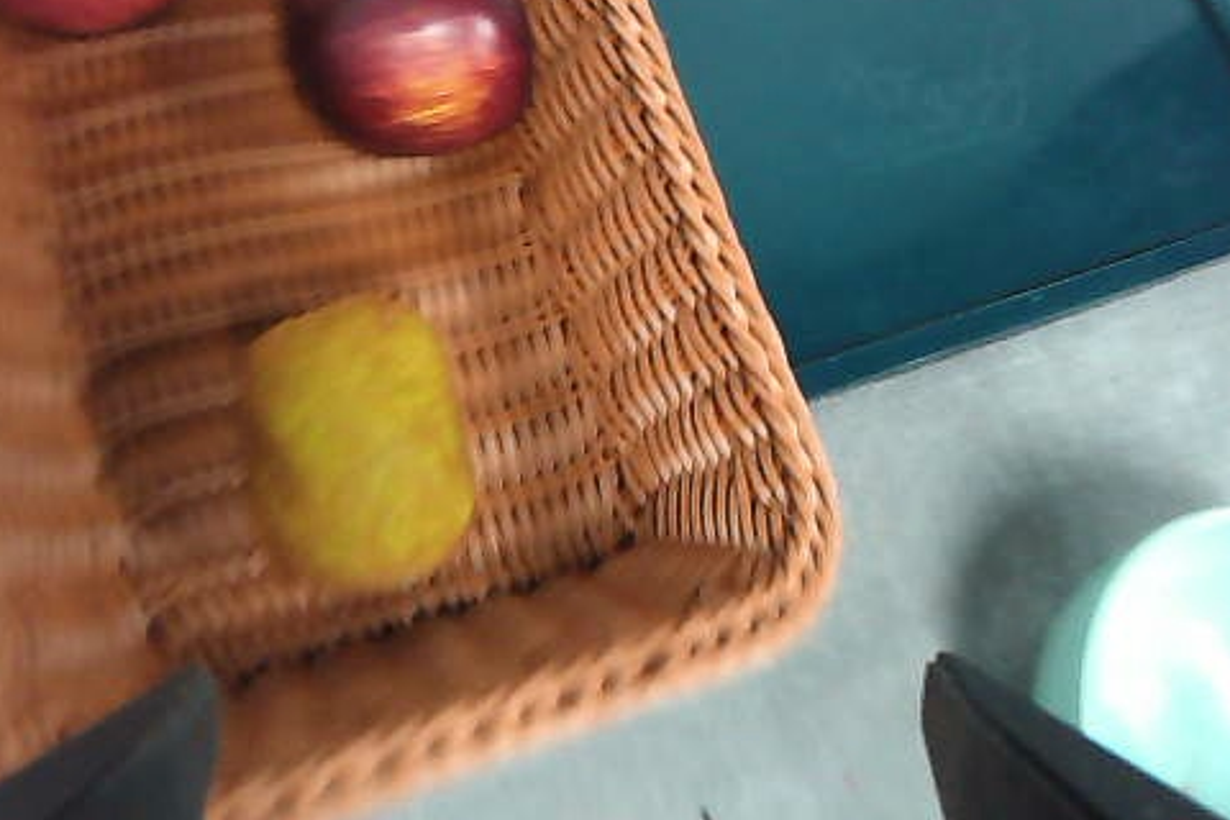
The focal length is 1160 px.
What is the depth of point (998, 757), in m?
0.101
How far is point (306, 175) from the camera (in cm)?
33.0
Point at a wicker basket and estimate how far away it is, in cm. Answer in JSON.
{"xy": [75, 219], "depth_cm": 31.2}
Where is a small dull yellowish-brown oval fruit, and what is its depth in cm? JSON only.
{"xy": [365, 483], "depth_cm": 26.3}
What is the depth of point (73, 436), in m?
0.290
